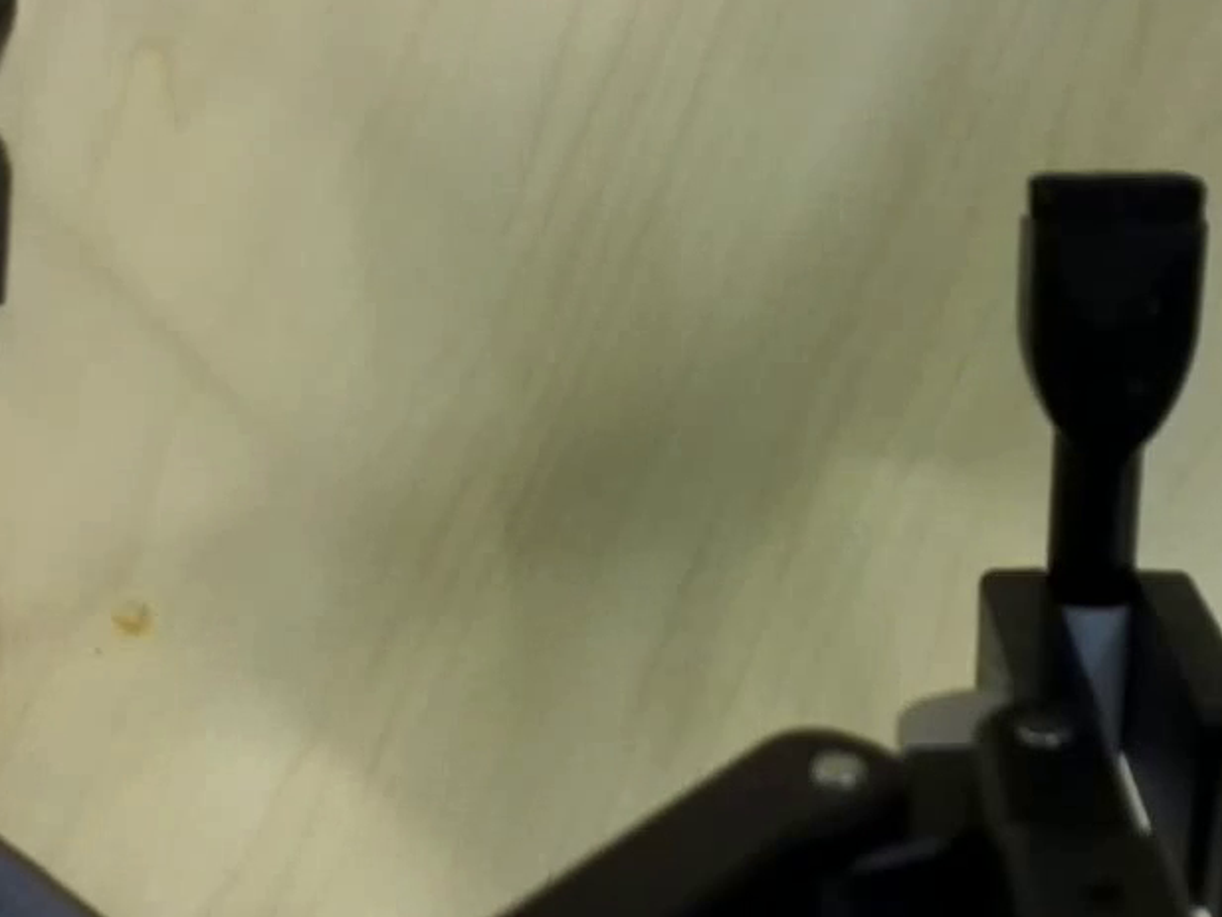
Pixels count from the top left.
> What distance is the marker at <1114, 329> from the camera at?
156 millimetres.
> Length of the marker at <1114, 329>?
48 millimetres.
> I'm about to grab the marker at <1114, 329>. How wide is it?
16 millimetres.
